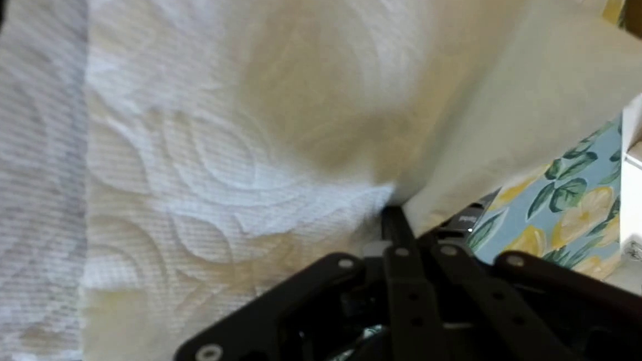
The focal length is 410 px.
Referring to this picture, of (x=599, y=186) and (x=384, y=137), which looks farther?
(x=599, y=186)

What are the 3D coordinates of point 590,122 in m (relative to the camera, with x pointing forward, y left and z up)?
(0.150, -0.101, 0.022)

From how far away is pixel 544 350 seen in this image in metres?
0.076

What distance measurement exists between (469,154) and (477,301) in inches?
2.86

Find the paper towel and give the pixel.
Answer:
(186, 193)

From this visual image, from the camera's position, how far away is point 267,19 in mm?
118

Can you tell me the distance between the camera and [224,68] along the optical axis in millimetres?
119

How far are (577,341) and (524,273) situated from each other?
21mm

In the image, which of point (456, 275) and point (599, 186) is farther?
point (599, 186)

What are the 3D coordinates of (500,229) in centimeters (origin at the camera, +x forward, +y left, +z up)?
(29.6, -13.3, -3.6)

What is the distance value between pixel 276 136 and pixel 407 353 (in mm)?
84

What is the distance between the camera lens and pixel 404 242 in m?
0.133

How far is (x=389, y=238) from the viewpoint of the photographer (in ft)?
0.482

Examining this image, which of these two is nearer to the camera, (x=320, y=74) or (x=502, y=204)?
(x=320, y=74)

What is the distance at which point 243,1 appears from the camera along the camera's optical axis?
0.112 m

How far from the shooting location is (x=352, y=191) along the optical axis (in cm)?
16.3

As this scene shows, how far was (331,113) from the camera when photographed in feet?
0.466
